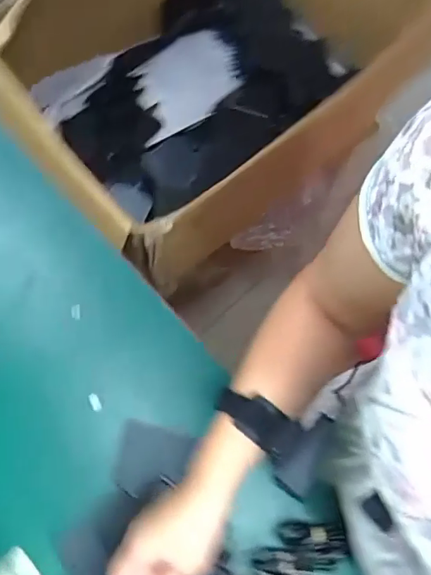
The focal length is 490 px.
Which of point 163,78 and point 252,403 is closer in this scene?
point 252,403

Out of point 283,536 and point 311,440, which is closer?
point 311,440

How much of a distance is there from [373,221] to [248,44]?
0.82 metres

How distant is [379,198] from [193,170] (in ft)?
1.93

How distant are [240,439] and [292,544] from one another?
203mm

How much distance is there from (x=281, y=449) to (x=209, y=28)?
0.88 metres

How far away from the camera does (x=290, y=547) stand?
1.781 feet

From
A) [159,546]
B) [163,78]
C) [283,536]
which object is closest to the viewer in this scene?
[159,546]

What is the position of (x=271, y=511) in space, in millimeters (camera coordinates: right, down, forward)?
(56, 246, 563)

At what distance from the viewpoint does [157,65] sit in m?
0.99

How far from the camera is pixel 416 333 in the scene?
0.29 m

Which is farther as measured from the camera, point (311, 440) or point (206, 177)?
point (206, 177)

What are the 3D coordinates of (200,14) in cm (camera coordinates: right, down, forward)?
(-3.7, -54.5, 97.0)

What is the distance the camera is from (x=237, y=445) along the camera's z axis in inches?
16.32

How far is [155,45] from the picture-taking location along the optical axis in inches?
38.94

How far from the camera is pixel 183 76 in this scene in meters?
1.00

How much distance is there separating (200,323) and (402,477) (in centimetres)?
115.3

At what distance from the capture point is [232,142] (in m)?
0.91

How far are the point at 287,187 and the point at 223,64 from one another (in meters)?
0.40

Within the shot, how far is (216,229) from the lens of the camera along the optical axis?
2.363 ft

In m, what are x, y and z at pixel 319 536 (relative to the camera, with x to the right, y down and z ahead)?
(0.103, 0.261, 0.546)

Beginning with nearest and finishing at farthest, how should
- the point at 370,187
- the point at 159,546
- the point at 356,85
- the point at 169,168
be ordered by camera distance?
1. the point at 370,187
2. the point at 159,546
3. the point at 356,85
4. the point at 169,168

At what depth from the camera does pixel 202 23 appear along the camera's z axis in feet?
3.26
